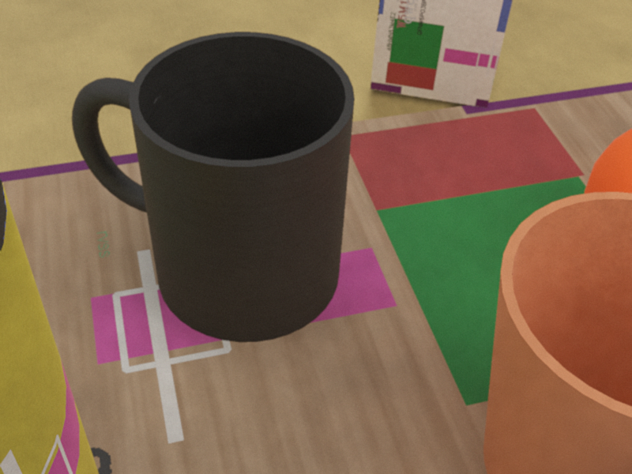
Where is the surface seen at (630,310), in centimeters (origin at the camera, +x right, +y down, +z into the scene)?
(10.3, 2.4, 26.3)

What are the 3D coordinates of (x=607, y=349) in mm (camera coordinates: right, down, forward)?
(100, 38, 275)

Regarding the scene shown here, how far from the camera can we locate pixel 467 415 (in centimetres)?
29.0

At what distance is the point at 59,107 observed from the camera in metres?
0.406

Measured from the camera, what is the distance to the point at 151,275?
13.00 inches

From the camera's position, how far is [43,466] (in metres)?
0.157

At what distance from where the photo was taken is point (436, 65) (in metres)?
0.405

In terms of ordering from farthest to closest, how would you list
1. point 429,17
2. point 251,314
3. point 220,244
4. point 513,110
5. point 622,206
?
point 513,110 → point 429,17 → point 251,314 → point 220,244 → point 622,206

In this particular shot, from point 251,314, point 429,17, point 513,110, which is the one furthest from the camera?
point 513,110

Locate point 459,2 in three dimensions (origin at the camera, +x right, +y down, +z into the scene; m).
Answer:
(0.067, -0.110, 0.378)

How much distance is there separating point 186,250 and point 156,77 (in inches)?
2.45

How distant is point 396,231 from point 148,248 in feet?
0.352

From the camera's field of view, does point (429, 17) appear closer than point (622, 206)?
No

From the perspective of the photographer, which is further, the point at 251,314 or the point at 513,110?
the point at 513,110

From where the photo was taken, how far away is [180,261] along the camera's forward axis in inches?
11.23

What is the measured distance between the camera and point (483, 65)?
399mm

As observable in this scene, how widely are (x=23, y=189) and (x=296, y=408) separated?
167 mm

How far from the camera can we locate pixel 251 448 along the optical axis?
10.93 inches

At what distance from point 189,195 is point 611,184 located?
0.163 m

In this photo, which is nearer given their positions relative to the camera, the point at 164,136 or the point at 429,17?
the point at 164,136

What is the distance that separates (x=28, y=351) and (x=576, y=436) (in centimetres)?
13.7

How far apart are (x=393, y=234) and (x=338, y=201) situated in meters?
0.073

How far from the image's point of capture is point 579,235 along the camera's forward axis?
9.69 inches
